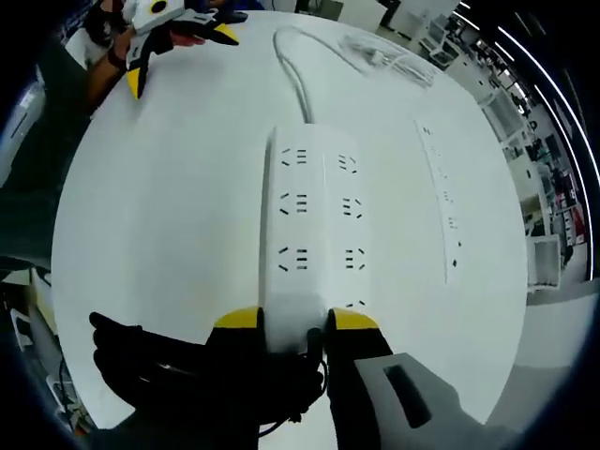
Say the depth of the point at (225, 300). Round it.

16cm.

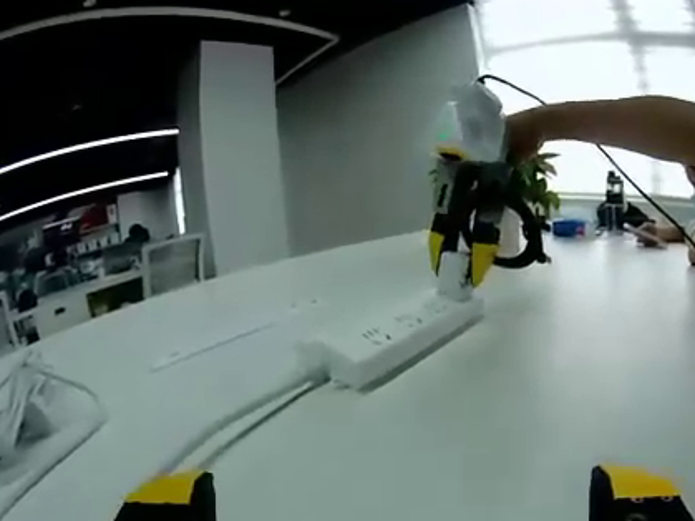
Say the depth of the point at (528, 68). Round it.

199cm.

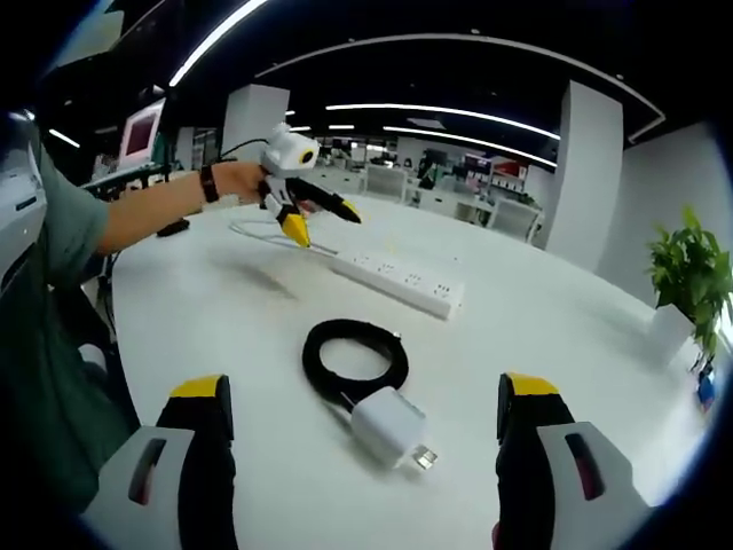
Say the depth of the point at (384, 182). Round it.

238cm.

